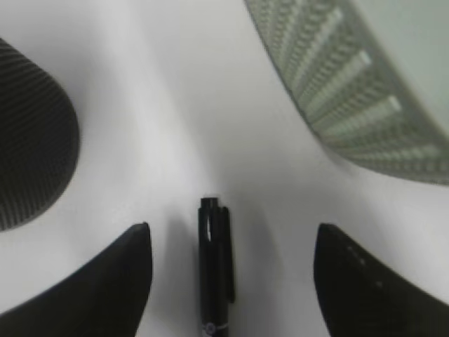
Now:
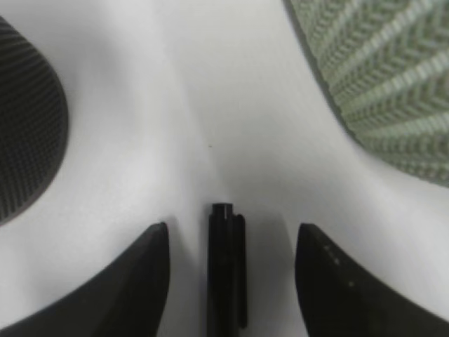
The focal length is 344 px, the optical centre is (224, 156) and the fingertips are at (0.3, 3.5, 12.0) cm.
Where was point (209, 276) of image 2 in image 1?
[200, 260]
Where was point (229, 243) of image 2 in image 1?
[215, 231]
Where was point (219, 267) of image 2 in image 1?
[208, 251]
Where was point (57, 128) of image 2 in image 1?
[68, 141]
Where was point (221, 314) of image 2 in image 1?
[211, 289]
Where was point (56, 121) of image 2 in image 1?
[67, 133]
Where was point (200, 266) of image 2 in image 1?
[193, 252]
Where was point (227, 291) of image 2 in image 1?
[215, 271]
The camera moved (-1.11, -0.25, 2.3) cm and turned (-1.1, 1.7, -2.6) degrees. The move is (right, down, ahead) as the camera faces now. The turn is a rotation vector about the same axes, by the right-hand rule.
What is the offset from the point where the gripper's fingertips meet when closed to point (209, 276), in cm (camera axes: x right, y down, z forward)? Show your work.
Match in image 1: (200, 260)
Lens distortion: small
With the camera's turn undone = (200, 260) rotated by (1.1, -1.7, 2.6) degrees = (185, 252)
Disparity in x = 185 - 209 = -24 px
Pixels from centre = 185 - 224 = -39 px
Depth = (focal length * move right - pixels from centre * move ahead) / disparity = (344 * (-1.11) - (-39) * 2.3) / (-24) = (-381.84 - (-89.7)) / (-24) = -292.14 / (-24) = 12.2 cm
Right of the camera = (x - centre x) * depth / focal length = (209 - 224) * 12.2 / 344 = -0.5 cm
Down from the camera = (y - centre y) * depth / focal length = (276 - 156) * 12.2 / 344 = 4.3 cm
Offset = (right, down, depth) - fingertips = (-0.5, 4.3, 12.2) - (0.3, 3.5, 12.0) = (-0.8, 0.8, 0.2) cm
Would the fingertips close on that exact spot? yes
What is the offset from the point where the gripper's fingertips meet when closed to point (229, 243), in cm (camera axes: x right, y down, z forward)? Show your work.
Match in image 1: (215, 231)
Lens distortion: small
With the camera's turn undone = (215, 231) rotated by (1.1, -1.7, 2.6) degrees = (202, 223)
Disparity in x = 202 - 229 = -27 px
Pixels from centre = 202 - 224 = -22 px
Depth = (focal length * move right - pixels from centre * move ahead) / disparity = (344 * (-1.11) - (-22) * 2.3) / (-27) = (-381.84 - (-50.6)) / (-27) = -331.24 / (-27) = 12.3 cm
Right of the camera = (x - centre x) * depth / focal length = (229 - 224) * 12.3 / 344 = 0.2 cm
Down from the camera = (y - centre y) * depth / focal length = (243 - 156) * 12.3 / 344 = 3.1 cm
Offset = (right, down, depth) - fingertips = (0.2, 3.1, 12.3) - (0.3, 3.5, 12.0) = (-0.1, -0.4, 0.3) cm
Would the fingertips close on that exact spot? yes
